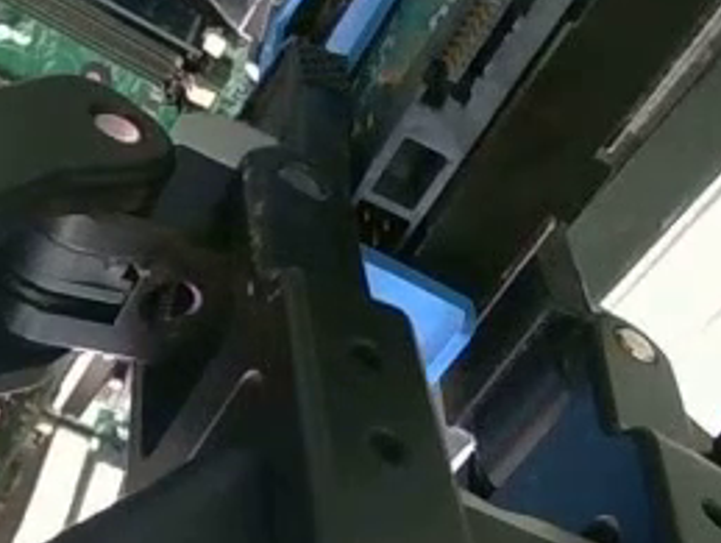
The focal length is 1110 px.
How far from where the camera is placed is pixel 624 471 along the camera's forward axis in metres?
0.100

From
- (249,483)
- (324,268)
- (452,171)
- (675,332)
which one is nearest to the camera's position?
(249,483)

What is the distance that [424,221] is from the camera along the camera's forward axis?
13.6 cm

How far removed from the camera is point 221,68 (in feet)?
1.247

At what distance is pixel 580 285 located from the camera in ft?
0.432

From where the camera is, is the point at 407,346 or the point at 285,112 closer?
the point at 407,346

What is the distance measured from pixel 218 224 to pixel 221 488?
0.135ft

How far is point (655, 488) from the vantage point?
9.4 cm

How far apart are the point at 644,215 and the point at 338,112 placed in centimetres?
11.9

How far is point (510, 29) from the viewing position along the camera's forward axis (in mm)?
124

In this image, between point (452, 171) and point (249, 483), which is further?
point (452, 171)

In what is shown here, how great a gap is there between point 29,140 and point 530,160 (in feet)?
0.194

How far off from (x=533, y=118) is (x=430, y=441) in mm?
56

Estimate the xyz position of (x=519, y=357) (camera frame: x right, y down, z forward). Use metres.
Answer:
(0.018, 0.010, 0.128)

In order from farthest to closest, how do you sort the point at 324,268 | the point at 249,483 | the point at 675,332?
the point at 675,332, the point at 324,268, the point at 249,483

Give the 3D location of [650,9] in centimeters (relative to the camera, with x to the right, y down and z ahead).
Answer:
(3.2, -2.9, 12.0)

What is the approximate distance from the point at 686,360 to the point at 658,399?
0.392m

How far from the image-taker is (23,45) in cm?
39.4

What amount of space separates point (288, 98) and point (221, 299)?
46 mm

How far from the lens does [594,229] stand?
0.798 feet

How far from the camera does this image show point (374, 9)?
152 mm

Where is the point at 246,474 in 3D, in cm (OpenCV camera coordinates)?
(-0.8, 1.5, 8.2)

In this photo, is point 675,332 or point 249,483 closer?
point 249,483
